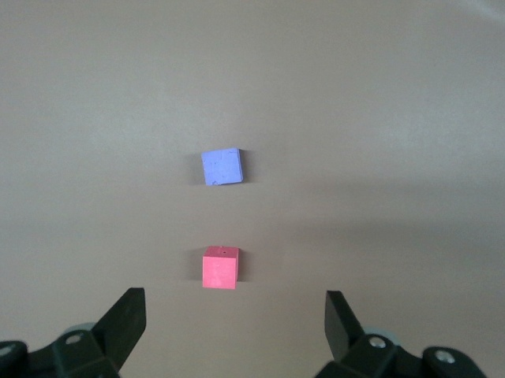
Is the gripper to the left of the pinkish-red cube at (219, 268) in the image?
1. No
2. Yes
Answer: 1. No
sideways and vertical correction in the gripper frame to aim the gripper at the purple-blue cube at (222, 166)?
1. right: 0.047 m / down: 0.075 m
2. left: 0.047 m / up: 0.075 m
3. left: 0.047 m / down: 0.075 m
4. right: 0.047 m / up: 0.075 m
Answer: 2. left: 0.047 m / up: 0.075 m
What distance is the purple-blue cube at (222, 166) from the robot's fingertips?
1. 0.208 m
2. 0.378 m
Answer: 2. 0.378 m
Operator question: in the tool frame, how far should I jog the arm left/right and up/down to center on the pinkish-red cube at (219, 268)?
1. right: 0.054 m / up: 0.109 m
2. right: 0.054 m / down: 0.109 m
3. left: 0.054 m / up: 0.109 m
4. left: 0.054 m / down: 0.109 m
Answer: 4. left: 0.054 m / down: 0.109 m
